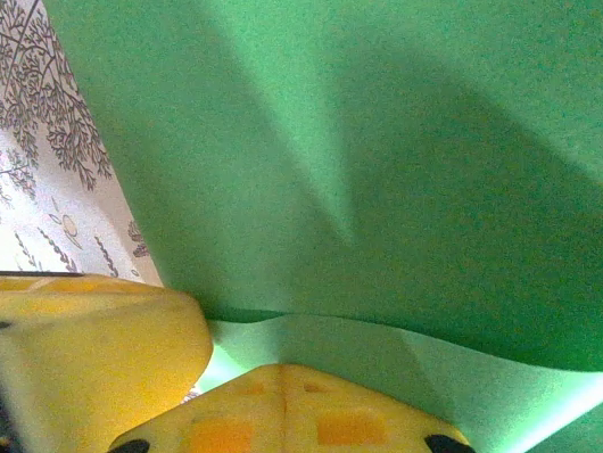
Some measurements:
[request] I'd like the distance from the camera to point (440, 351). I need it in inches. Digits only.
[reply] 2.5
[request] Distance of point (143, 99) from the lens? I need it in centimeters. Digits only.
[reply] 8.5
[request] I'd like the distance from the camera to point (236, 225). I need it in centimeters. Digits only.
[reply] 8.3
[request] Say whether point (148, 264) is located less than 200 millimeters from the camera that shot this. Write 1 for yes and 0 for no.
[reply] 1
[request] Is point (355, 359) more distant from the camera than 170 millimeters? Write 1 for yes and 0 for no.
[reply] 0
